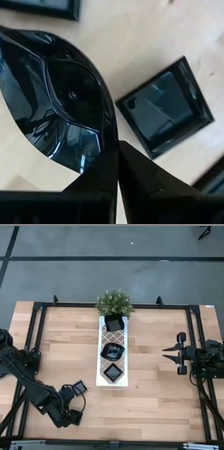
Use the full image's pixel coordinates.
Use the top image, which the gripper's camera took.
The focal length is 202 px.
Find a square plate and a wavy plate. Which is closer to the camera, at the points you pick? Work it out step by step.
Square plate: pixel (163, 106), depth ≈ 16.9 cm
Wavy plate: pixel (56, 99), depth ≈ 11.9 cm
Compare the depths: 11.9 < 16.9
Closer: wavy plate
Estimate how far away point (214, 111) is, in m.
0.185
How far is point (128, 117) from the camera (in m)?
0.168
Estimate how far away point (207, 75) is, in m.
0.174
